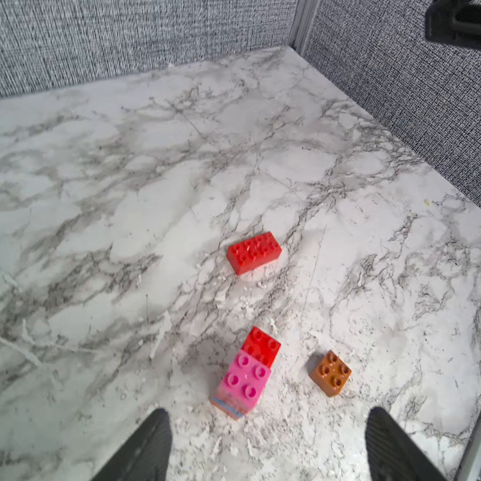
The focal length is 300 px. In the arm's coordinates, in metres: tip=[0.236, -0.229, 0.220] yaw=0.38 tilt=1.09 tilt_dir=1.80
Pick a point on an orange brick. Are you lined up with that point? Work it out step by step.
Orange brick: pixel (332, 372)
Where the gripper would land if it went straight down: (199, 453)
Offset right in the image ≈ 0.127 m
Offset up in the image ≈ 0.067 m
Image right, in the arm's axes = (cos(yaw), sin(yaw)) = (cos(0.38), sin(0.38)) = (0.929, 0.371)
Image up, in the arm's axes = (-sin(yaw), cos(yaw)) = (-0.371, 0.929)
Move = offset right · image right + offset up · image up = 0.127 · (0.929, 0.371) + 0.067 · (-0.371, 0.929) = (0.093, 0.109) m
New position = tip + move = (0.236, -0.229) + (0.093, 0.109) = (0.329, -0.120) m
Distance to move = √(0.093² + 0.109²) = 0.143 m
Lined up (within 0.02 m)? 0.143 ≥ 0.02, so no
